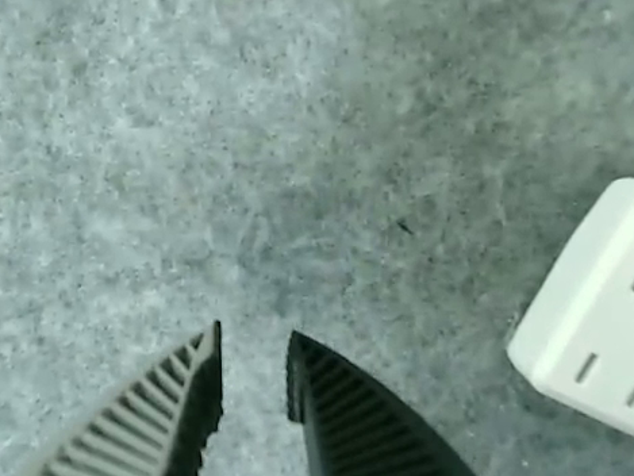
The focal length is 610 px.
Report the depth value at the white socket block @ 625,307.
0.115 m.
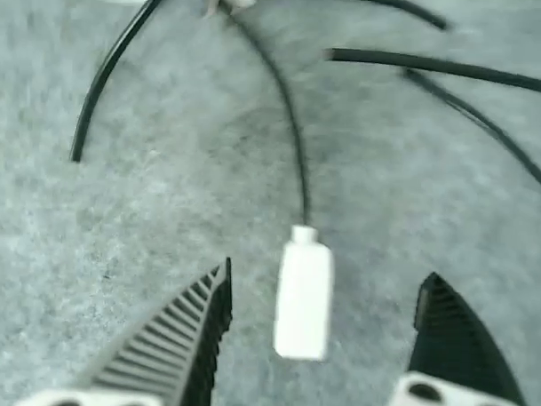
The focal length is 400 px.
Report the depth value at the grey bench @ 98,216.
0.180 m.
